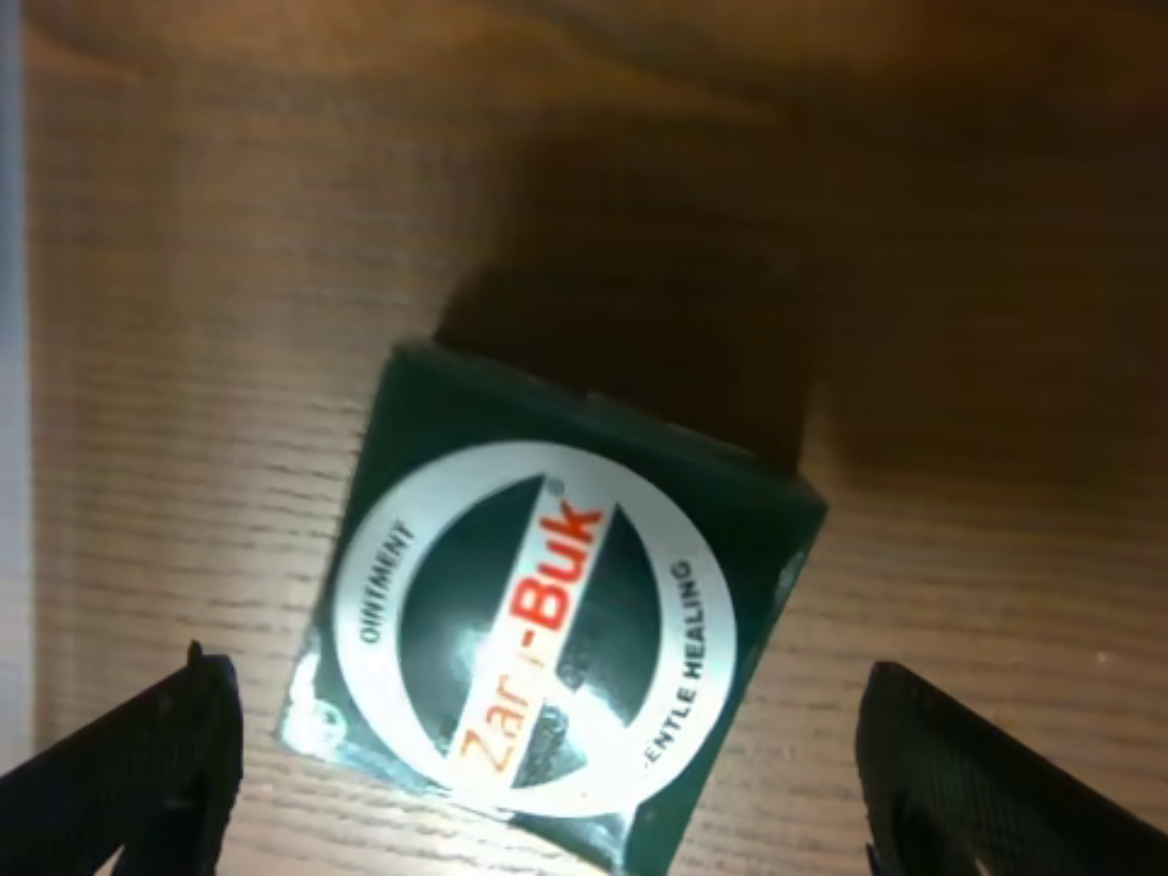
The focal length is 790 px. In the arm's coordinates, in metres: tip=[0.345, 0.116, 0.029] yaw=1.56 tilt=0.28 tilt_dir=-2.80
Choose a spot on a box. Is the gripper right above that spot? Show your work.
Box: pixel (573, 543)
Spot straight below the gripper: (551, 695)
Gap right in the picture ~ 0.002 m
Gap up in the picture ~ 0.020 m
Picture right, in the arm's axes = (cos(yaw), sin(yaw)) = (cos(1.56), sin(1.56)) = (0.011, 1.000)
Picture up, in the arm's axes = (-sin(yaw), cos(yaw)) = (-1.000, 0.011)
Move = gap right * picture right + gap up * picture up = 0.002 * (0.011, 1.000) + 0.020 * (-1.000, 0.011) = (-0.020, 0.002) m
Goal = tip + move = (0.345, 0.116) + (-0.020, 0.002) = (0.325, 0.118) m
Distance to move = sqrt((-0.020)**2 + 0.002**2) = 0.02010 m
Lined up (within 0.02 m)? 0.02010 >= 0.02, so no
